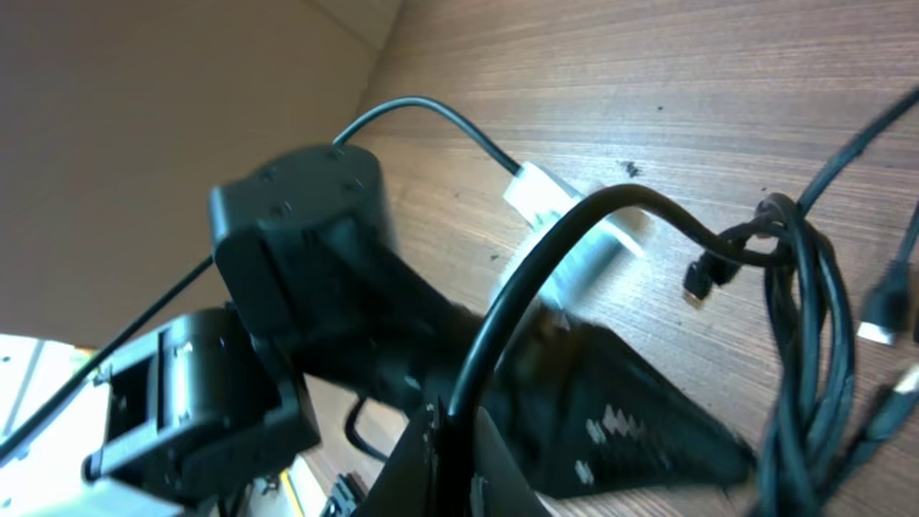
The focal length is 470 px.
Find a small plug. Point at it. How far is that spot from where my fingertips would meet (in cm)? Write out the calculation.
Where the fingertips would meet: at (453, 428), depth ≈ 9.5 cm
Small plug: at (885, 309), depth ≈ 29.1 cm
Ahead = object depth − fingertip depth = 29.1 − 9.5 = 19.6 cm
Right of the fingertips ≈ 27.2 cm
Down from the fingertips ≈ -0.2 cm
Total distance = √(ahead² + right² + down²) = √(19.6² + 27.2² + (-0.2)²) = 33.5 cm
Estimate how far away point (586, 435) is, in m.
0.17
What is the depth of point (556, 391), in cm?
16.8
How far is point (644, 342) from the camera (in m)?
0.39
